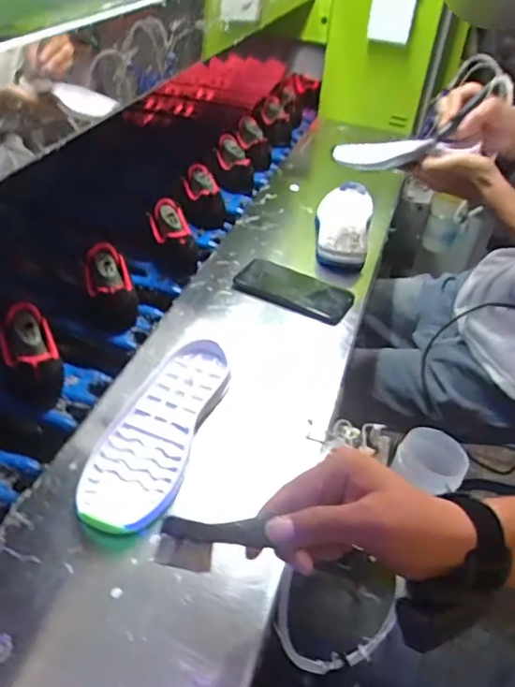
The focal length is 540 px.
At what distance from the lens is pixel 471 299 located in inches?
35.02

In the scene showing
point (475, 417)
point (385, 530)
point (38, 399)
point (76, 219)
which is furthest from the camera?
point (76, 219)

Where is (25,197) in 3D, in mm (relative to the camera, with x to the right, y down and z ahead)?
(-381, -239, 892)

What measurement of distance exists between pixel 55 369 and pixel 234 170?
0.573 metres

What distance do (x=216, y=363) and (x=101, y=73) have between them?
3.092ft

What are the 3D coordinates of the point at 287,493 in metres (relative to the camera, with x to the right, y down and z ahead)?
(0.020, 0.099, 0.356)

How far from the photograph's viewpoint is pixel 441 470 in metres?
0.564

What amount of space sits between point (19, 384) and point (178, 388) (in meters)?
0.195

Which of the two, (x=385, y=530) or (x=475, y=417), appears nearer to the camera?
(x=385, y=530)

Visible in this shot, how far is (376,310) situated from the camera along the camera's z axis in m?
1.017

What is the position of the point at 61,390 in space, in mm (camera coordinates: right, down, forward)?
(-230, 56, 637)

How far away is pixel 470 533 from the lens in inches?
13.46

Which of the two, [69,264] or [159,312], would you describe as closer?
[159,312]

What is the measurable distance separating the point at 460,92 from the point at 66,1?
50.7 centimetres

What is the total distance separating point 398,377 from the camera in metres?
0.842

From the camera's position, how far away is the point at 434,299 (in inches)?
38.73

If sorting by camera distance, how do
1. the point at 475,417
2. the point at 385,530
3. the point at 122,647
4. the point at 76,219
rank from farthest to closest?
the point at 76,219 > the point at 475,417 > the point at 122,647 > the point at 385,530

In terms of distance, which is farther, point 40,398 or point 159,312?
point 159,312

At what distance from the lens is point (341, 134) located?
4.318 feet

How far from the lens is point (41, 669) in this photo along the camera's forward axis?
1.268ft

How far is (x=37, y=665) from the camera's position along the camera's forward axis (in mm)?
389

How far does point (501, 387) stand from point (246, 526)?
1.883 ft

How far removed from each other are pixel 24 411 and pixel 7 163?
2.042 ft
